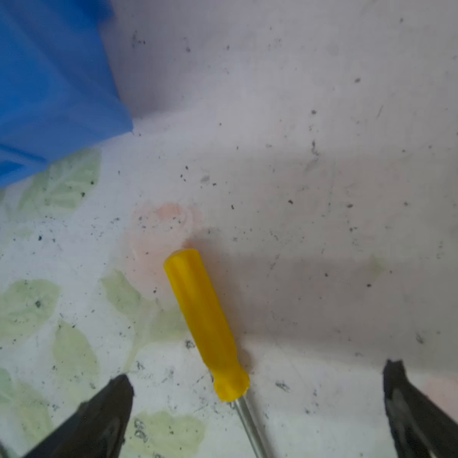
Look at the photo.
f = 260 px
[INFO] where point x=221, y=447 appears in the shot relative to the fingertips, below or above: below
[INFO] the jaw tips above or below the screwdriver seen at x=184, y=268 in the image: below
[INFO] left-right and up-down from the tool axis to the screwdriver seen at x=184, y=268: left by 1.2 in and up by 1.0 in
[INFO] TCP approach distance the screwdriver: 1.3 in
